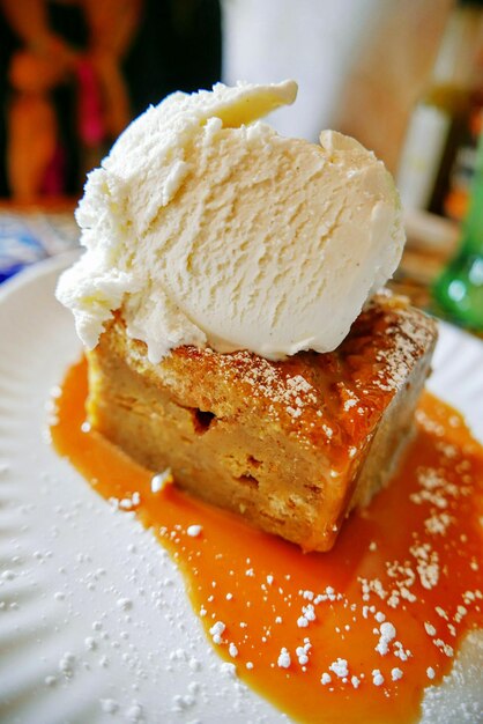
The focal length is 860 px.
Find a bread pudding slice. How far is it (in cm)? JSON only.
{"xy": [272, 419], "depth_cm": 17.6}
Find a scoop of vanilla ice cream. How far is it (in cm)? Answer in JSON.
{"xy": [230, 230], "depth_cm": 17.7}
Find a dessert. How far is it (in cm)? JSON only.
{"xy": [249, 311], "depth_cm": 17.8}
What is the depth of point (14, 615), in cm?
16.0
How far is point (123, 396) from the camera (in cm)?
20.1
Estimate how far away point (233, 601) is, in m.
0.173
